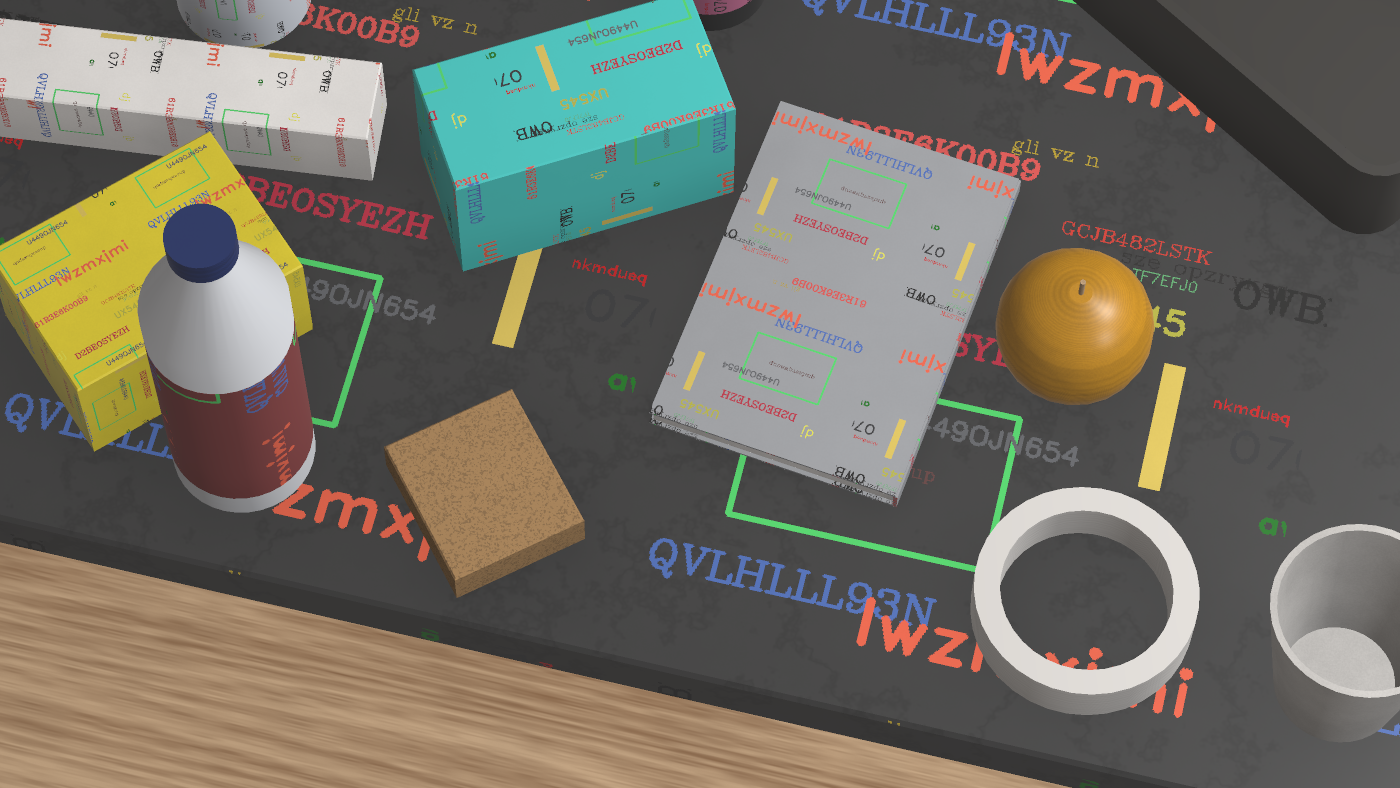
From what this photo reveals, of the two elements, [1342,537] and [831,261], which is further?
[831,261]

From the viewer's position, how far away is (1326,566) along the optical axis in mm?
1811

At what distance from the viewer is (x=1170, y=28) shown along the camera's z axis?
1944mm

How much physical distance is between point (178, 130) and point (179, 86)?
0.81 inches

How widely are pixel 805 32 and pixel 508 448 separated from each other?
10.50 inches

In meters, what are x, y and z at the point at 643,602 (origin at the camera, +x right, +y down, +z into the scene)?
(-0.025, 0.092, 1.862)

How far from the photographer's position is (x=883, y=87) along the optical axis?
6.493 ft

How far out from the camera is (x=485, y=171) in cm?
186.8

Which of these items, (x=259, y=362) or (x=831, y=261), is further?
(x=831, y=261)

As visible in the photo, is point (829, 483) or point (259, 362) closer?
point (259, 362)

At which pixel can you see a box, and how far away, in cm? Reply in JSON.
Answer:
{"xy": [484, 493], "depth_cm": 186.2}

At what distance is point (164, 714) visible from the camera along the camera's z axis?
2.85 meters

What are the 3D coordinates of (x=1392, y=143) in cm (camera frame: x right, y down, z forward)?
(32.4, -11.7, 196.4)

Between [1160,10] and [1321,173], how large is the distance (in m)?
0.11

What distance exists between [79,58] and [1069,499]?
19.62 inches

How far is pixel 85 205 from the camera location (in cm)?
187.7

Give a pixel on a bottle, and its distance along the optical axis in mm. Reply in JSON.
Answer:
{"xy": [226, 364], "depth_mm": 1752}

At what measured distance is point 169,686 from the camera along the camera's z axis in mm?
2865

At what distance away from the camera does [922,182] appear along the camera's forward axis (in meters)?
1.94
